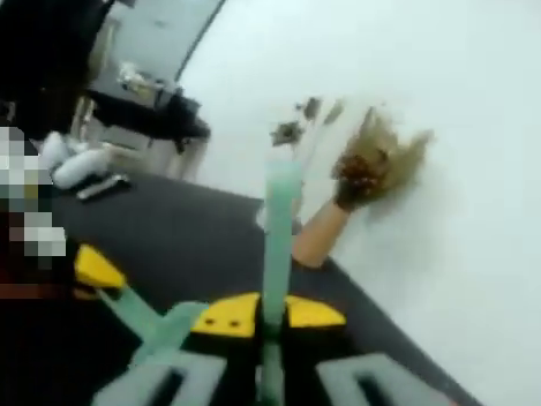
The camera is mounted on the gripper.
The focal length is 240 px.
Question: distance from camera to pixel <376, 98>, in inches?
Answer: 22.2 inches

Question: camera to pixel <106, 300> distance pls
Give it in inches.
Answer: 6.6 inches

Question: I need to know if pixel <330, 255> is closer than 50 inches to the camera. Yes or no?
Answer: yes

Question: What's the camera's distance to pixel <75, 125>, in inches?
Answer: 53.2 inches

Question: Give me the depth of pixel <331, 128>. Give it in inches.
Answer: 26.3 inches

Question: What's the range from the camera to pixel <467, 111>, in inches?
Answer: 14.9 inches

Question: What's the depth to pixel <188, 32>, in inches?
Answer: 68.2 inches

